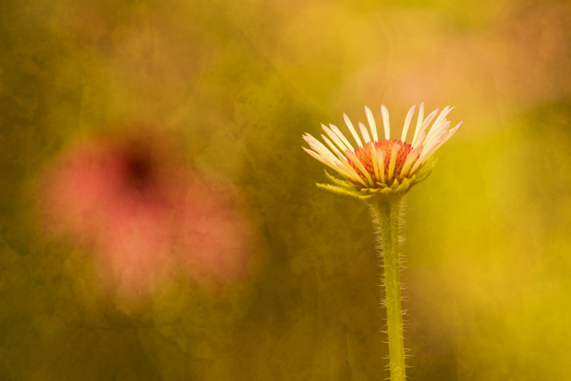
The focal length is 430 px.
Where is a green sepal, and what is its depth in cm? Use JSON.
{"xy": [341, 190], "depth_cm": 10.3}
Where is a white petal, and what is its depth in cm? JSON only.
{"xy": [418, 123], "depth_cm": 12.1}
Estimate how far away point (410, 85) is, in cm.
15.6
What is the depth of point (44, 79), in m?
0.150
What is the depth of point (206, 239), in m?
0.156
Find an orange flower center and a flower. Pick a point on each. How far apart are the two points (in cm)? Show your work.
Orange flower center: at (387, 153), depth ≈ 11.1 cm
Flower: at (147, 214), depth ≈ 15.4 cm
Gap in the image plane ≈ 7.7 cm
Depth gap = 15.4 − 11.1 = 4.3 cm
Distance = √(gap in the image plane² + depth gap²) = √(7.7² + 4.3²) = 8.8 cm
